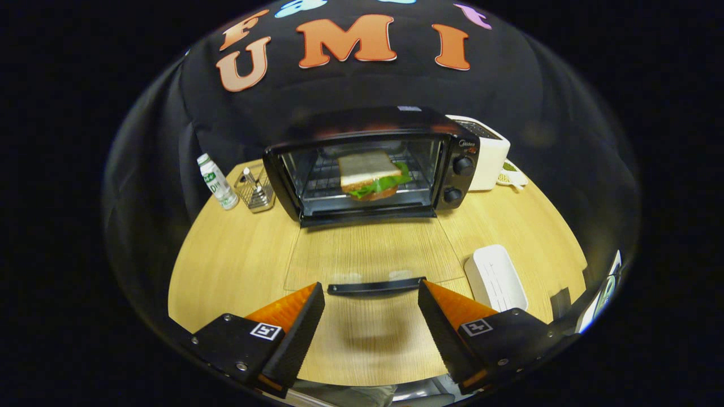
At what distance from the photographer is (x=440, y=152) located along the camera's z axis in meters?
0.251

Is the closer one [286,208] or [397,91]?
[286,208]

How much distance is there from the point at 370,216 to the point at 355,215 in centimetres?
2.7

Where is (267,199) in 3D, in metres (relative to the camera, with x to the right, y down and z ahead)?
(-0.237, -0.031, 0.398)

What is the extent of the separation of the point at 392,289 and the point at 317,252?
0.507ft

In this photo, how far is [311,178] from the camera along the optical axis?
0.386 m

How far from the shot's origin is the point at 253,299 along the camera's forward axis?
0.248 m

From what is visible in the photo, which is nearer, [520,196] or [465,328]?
[465,328]

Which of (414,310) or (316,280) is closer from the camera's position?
(414,310)

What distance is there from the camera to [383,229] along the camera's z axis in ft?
1.136

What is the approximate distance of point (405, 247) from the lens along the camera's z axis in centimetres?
31.2

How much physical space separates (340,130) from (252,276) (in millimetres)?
329

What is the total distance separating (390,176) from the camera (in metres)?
0.282

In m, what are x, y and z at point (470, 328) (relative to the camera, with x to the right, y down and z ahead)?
(0.051, 0.066, 0.062)

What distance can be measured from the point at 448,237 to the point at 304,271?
0.879ft

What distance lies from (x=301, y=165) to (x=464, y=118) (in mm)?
449

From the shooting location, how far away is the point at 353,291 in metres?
0.231

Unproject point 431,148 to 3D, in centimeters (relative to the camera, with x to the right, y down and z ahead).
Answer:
(10.7, -11.9, 28.1)

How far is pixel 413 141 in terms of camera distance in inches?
9.02

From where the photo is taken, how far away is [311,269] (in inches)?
11.59

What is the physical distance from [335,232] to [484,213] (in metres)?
0.321

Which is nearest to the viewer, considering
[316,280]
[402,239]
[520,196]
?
[316,280]

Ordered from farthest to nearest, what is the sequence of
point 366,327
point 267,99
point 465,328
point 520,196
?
point 267,99 → point 520,196 → point 366,327 → point 465,328
